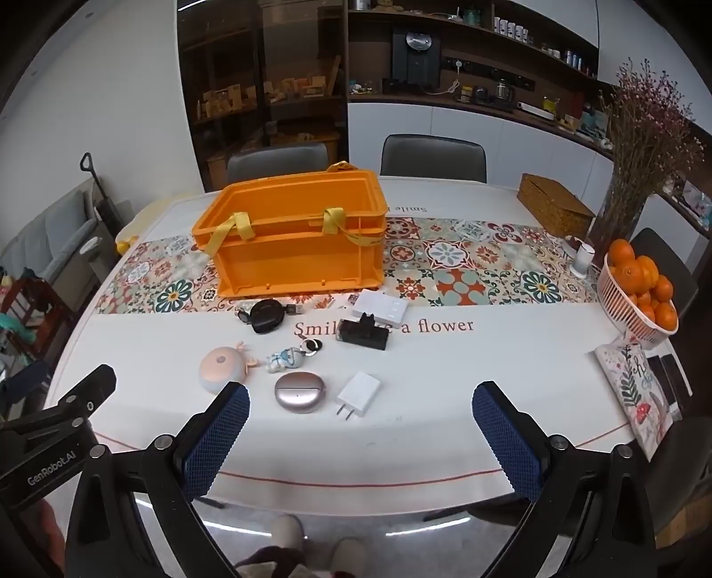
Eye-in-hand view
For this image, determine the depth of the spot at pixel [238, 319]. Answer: The camera is 41.6 cm from the spot at pixel [238, 319].
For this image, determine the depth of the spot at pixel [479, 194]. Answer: The camera is 76.0 cm from the spot at pixel [479, 194].
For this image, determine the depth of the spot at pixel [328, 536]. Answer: The camera is 69.0 cm from the spot at pixel [328, 536].
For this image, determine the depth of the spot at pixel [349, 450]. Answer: The camera is 28.2 cm from the spot at pixel [349, 450].
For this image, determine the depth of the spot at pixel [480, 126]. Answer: The camera is 104.7 cm from the spot at pixel [480, 126].
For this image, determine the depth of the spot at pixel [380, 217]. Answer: The camera is 36.0 cm from the spot at pixel [380, 217].
